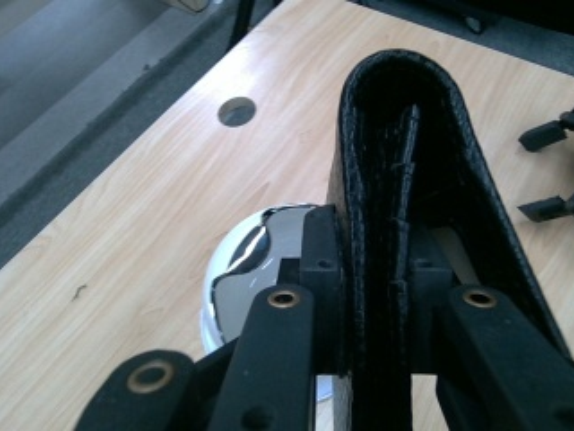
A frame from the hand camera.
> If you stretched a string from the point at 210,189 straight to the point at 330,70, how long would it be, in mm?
220mm
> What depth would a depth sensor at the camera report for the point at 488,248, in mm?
90mm
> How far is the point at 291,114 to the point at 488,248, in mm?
415mm
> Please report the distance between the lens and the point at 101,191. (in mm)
476mm
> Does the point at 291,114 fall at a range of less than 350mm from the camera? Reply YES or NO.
NO
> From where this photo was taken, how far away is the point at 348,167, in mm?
89mm
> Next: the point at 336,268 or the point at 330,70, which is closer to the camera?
the point at 336,268
